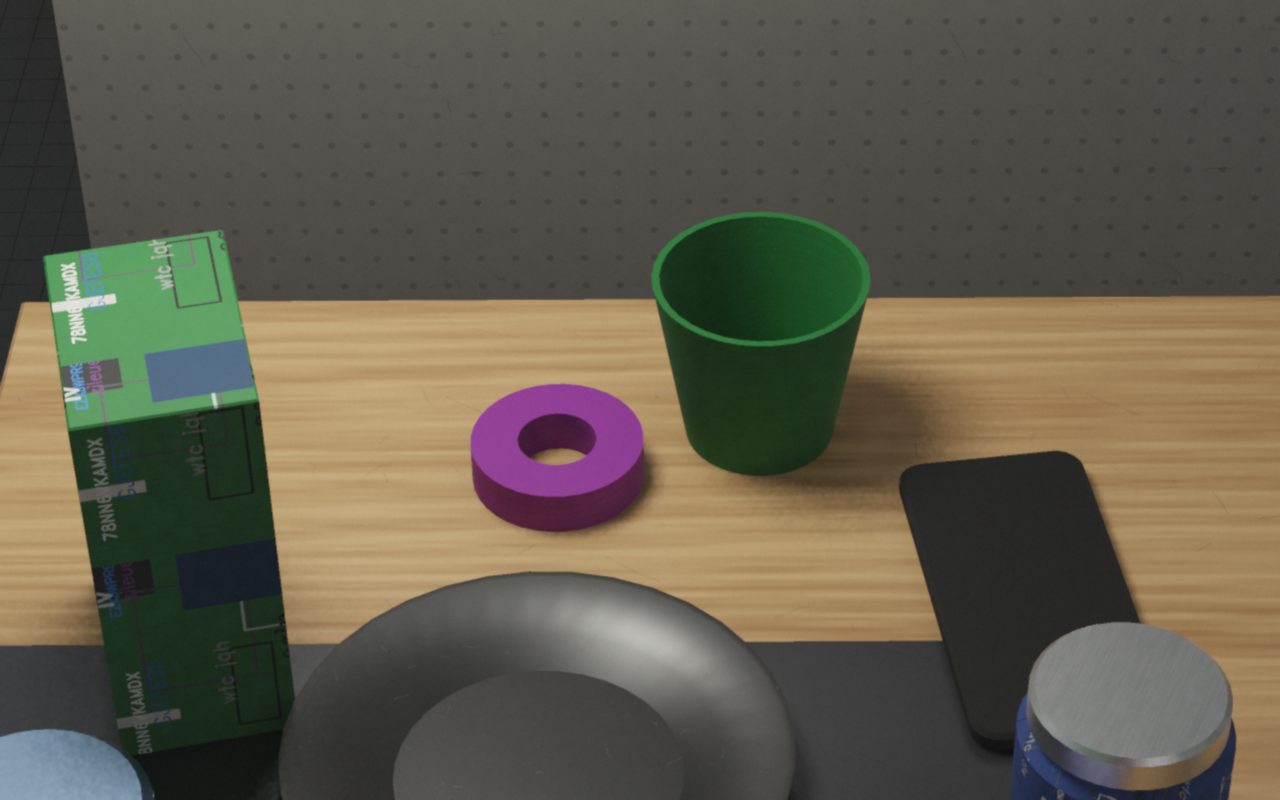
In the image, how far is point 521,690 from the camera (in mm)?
1213

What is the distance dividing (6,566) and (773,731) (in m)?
0.32

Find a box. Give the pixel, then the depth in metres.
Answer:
[172,489], 1.118 metres

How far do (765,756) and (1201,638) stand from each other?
187mm

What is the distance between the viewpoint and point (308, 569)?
1.27m

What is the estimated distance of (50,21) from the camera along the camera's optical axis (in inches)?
124.76

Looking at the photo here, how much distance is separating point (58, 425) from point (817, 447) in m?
0.32

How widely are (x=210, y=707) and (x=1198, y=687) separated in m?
0.36

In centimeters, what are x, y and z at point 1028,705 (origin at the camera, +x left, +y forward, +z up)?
(-13.0, 107.8, -10.2)

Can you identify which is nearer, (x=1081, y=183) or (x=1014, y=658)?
(x=1014, y=658)

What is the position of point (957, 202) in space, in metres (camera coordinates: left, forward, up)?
(-0.158, 1.601, 0.098)

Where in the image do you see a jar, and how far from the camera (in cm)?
[1124,719], 106.3 cm

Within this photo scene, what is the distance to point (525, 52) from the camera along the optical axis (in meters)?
1.55

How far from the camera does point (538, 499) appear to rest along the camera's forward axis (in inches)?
50.31

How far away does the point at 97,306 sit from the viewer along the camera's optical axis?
3.751 ft

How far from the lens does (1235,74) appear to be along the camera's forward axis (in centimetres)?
155.0

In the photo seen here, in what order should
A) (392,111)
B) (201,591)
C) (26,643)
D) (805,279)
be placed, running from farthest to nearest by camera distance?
(392,111)
(805,279)
(26,643)
(201,591)

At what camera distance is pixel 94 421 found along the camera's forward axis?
1095mm

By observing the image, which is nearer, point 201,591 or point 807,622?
point 201,591
